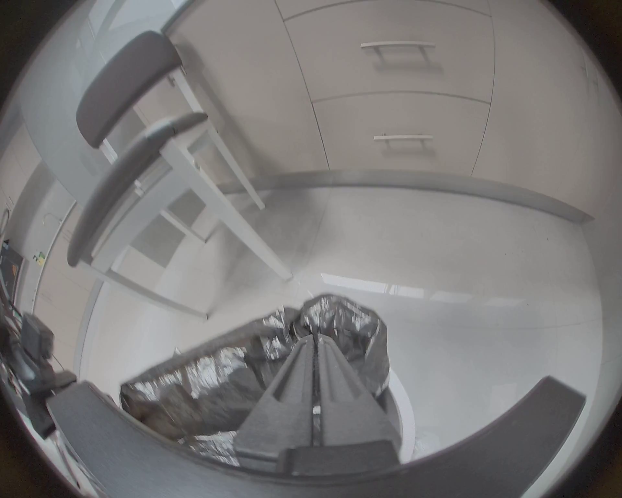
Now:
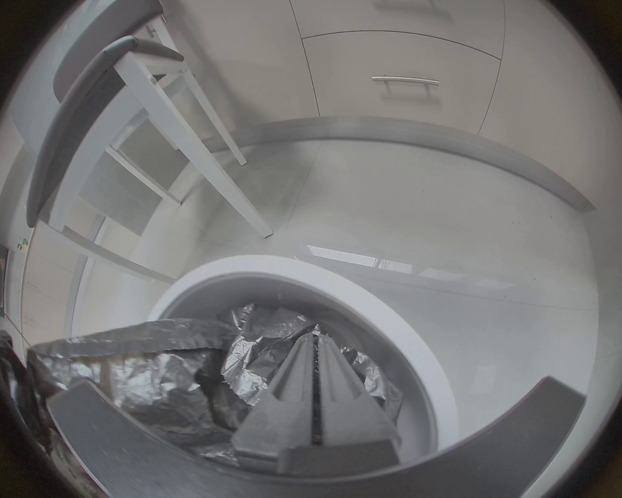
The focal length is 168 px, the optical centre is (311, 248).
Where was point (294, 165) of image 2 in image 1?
[308, 212]
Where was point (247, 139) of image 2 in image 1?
[264, 184]
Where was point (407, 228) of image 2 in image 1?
[407, 270]
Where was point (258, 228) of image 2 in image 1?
[279, 273]
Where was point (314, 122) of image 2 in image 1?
[324, 172]
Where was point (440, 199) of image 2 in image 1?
[437, 240]
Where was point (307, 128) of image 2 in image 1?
[318, 177]
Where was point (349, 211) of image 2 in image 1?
[357, 257]
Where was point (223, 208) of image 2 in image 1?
[246, 251]
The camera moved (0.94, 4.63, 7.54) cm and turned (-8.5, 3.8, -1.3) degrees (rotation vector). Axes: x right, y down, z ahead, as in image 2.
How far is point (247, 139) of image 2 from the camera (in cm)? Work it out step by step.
Match in image 1: (264, 184)
Lens distortion: too large to triangulate
Estimated depth ≈ 61.2 cm
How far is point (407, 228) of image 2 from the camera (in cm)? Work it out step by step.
Match in image 1: (407, 270)
Lens distortion: too large to triangulate
Estimated depth ≈ 33.6 cm
